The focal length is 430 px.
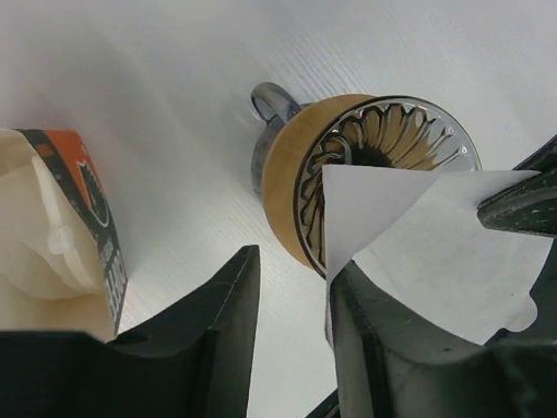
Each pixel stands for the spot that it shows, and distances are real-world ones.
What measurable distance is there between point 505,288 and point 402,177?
7.9 centimetres

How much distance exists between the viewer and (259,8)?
0.346 meters

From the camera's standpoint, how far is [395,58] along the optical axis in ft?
1.236

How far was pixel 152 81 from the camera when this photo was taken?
33.9 cm

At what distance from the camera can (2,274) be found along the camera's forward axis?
0.807 feet

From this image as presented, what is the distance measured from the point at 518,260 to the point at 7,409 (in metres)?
0.195

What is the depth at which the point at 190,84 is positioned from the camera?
0.346 meters

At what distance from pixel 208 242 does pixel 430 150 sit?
20.5 centimetres

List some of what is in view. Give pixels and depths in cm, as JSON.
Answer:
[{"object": "dripper", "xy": [372, 151], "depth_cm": 26.3}, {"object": "filter", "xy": [427, 249], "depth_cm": 18.1}]

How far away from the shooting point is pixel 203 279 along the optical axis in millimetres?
375

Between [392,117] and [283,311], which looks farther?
[283,311]

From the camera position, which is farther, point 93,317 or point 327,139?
point 93,317

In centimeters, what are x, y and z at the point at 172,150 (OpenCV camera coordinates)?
(-8.7, -4.8, 35.1)

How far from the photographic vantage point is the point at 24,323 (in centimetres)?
26.3

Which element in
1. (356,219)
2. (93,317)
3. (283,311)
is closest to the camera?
(356,219)

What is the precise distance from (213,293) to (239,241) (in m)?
0.275

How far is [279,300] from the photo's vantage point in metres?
0.392

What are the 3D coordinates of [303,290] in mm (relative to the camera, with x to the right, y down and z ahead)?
(23, 76, 395)
